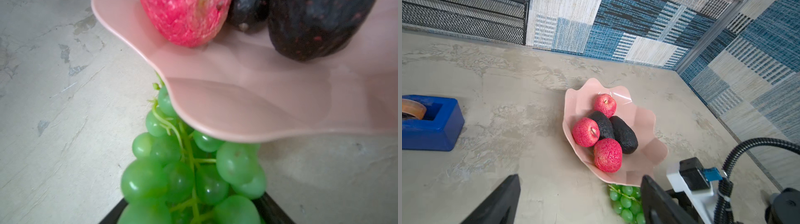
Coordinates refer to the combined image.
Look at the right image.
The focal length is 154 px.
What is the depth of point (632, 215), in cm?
26.4
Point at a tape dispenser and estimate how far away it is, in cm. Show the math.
Position in the image: (414, 130)
Endpoints: (414, 149), (416, 95)
Apparent size = √((416 − 414)² + (149 − 95)²) = 54 px
Real size ≈ 8.1 cm
Distance from the camera = focal length × real size ÷ apparent size = 154 × 8.1 ÷ 54 = 23.1 cm
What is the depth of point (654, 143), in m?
0.361
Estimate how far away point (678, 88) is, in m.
0.696
